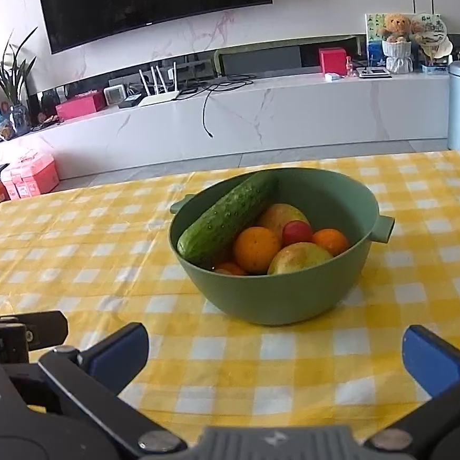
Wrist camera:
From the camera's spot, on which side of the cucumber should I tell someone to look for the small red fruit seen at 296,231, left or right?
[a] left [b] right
b
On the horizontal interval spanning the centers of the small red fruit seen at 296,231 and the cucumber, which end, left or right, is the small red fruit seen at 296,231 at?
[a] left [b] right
b
